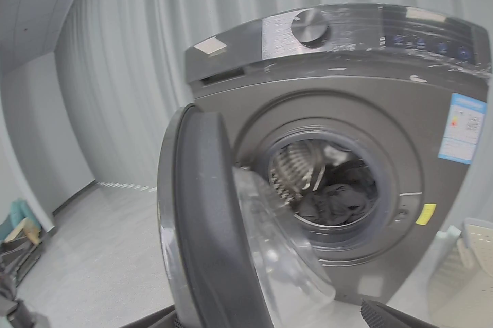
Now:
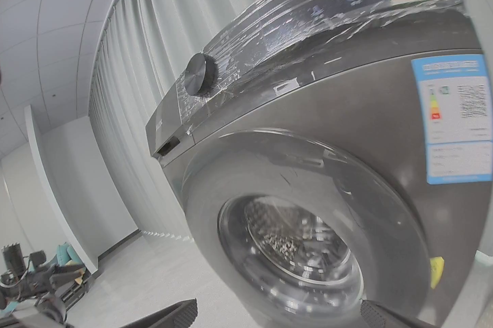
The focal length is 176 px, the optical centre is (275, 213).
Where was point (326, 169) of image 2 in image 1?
[379, 132]
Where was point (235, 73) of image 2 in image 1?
[349, 44]
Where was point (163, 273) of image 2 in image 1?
[131, 226]
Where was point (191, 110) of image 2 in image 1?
[283, 52]
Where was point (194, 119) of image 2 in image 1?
[281, 60]
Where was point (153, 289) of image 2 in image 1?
[121, 242]
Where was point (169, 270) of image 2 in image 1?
[138, 222]
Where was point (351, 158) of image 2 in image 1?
[403, 130]
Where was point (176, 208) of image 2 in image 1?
[147, 156]
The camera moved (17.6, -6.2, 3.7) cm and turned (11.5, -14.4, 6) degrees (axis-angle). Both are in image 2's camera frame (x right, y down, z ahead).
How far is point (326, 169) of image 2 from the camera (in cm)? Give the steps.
In image 1: (379, 132)
Lens distortion: too large to triangulate
Depth by eye: about 18.6 cm
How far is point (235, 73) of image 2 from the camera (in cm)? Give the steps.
In image 1: (349, 44)
Lens distortion: too large to triangulate
Depth by eye: about 16.4 cm
